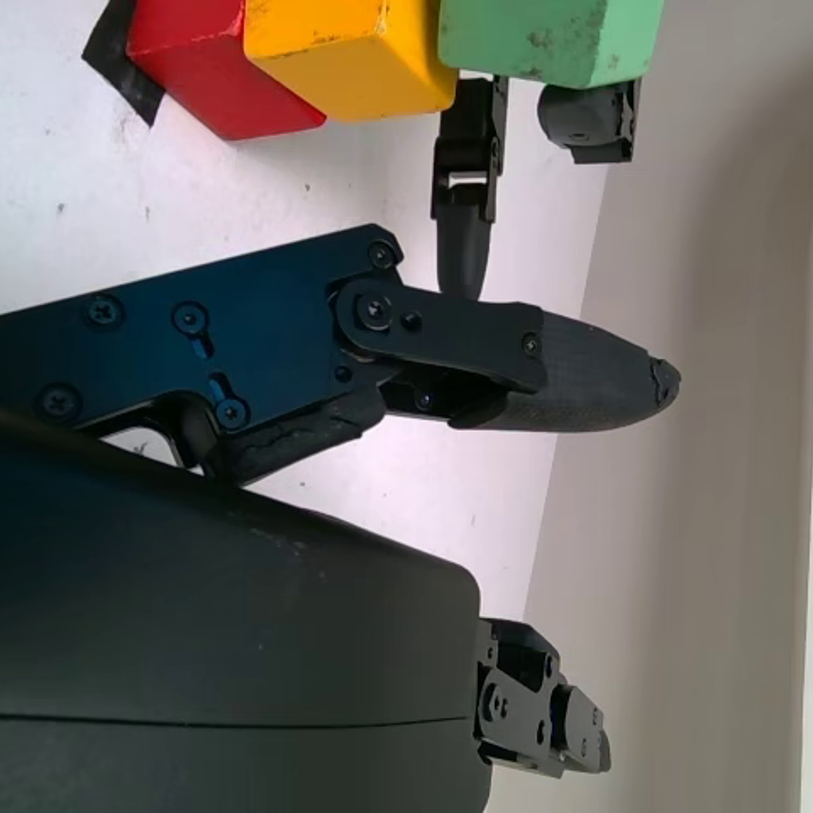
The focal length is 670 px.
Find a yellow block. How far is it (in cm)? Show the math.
Position in the image: (358, 58)
Edge pixels: (253, 60), (439, 60)
Span in pixels = 439 - 253 = 186 px
Physical span ≈ 5.5 cm
Depth = focal length * physical span / span in pixels = 670 * 5.5 / 186 = 19.8 cm
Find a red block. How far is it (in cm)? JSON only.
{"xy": [183, 41], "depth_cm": 20.1}
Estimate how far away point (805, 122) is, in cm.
102.5
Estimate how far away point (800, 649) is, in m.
0.63
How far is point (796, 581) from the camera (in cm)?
80.2
